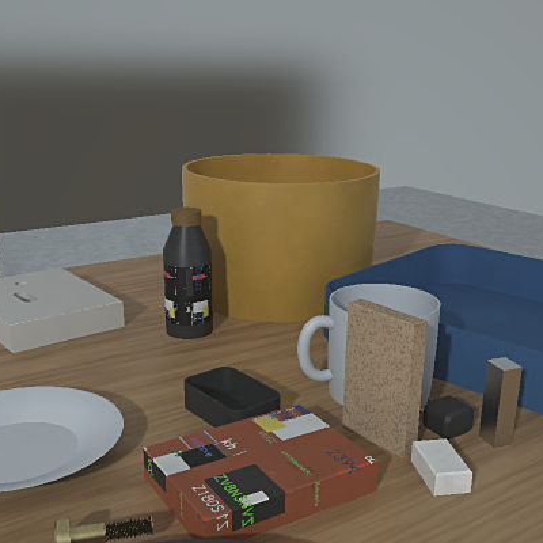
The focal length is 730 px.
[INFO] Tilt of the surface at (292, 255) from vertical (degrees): 2
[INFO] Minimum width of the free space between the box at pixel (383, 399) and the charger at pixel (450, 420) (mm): 28
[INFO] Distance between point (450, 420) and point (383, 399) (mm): 58
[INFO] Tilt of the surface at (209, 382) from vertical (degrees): 0
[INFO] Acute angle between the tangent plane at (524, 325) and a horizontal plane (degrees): 0
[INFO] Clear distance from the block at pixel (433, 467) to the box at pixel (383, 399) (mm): 6
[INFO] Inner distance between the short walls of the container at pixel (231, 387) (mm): 73
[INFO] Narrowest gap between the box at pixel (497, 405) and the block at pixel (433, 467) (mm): 44
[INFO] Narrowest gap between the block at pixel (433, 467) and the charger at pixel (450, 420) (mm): 25
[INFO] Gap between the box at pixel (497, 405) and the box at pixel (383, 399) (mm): 59
